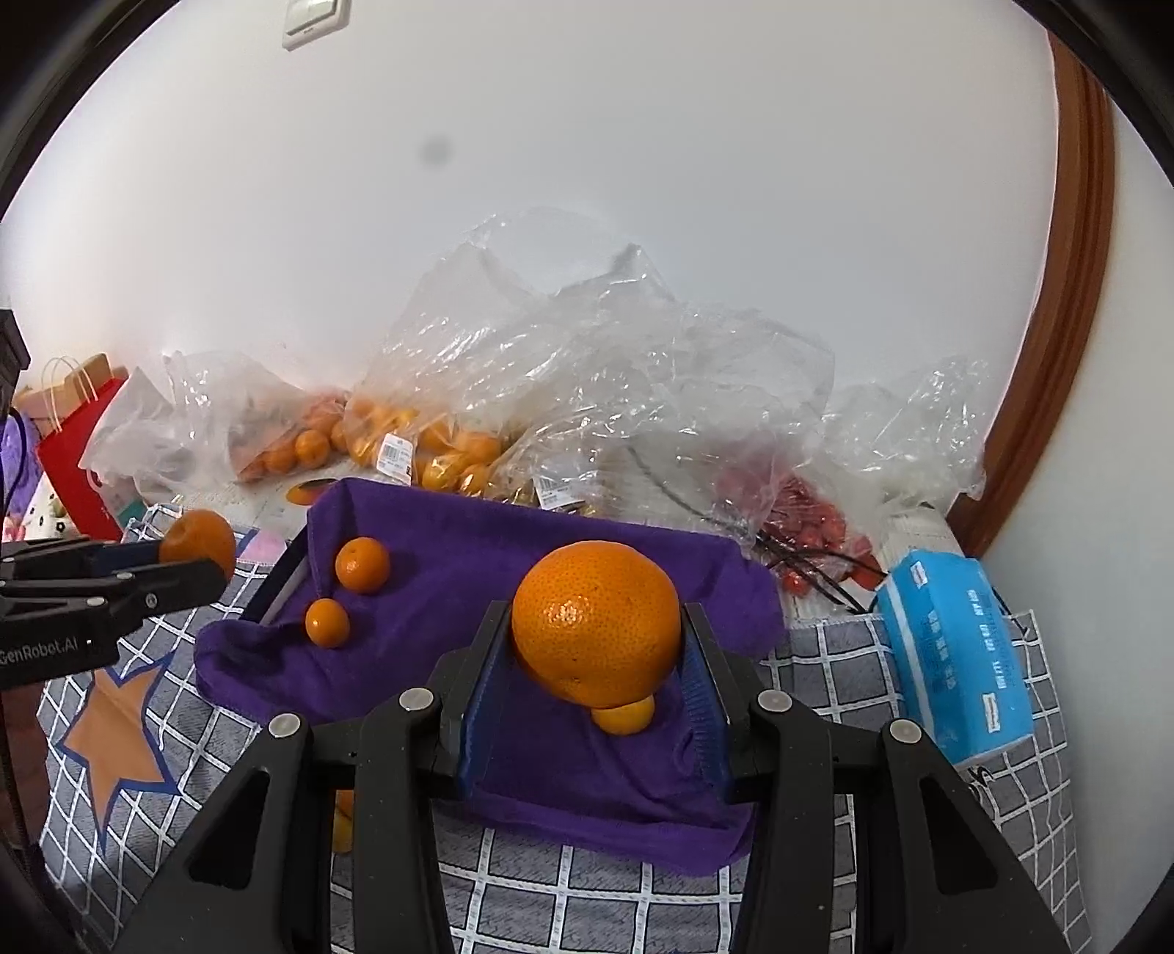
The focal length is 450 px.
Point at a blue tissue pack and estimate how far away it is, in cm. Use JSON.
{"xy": [960, 674], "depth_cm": 18.8}
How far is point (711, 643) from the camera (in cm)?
9.3
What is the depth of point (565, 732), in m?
0.233
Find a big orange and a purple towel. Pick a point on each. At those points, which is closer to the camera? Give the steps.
Big orange: pixel (596, 610), depth ≈ 9.5 cm
Purple towel: pixel (560, 780), depth ≈ 21.0 cm
Depths: 9.5 < 21.0
Closer to the camera: big orange
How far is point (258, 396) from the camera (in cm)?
32.6
